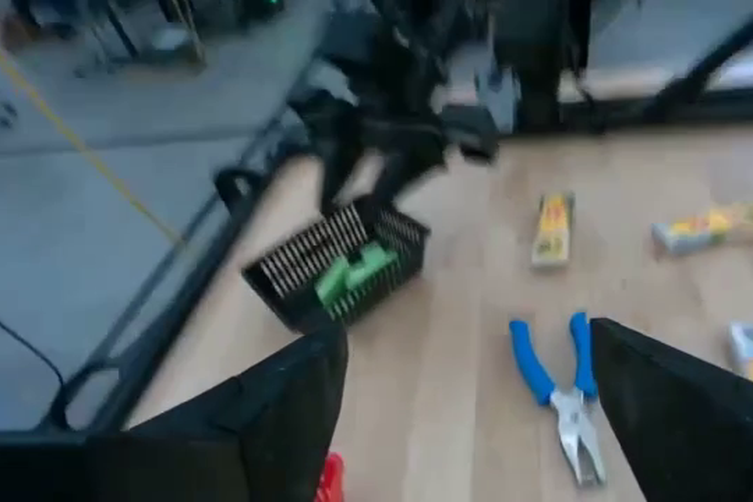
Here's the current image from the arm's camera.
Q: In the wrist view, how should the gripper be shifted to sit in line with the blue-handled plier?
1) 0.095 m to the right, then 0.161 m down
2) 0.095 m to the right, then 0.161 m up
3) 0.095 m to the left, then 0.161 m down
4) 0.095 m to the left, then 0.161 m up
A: 1
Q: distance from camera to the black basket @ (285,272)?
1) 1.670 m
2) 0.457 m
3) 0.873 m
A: 2
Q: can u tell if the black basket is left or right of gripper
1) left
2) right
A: 1
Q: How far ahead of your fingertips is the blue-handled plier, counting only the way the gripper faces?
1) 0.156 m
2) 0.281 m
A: 1
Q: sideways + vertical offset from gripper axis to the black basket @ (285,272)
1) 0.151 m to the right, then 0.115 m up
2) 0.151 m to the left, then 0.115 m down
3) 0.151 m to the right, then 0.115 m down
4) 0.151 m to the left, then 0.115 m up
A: 2
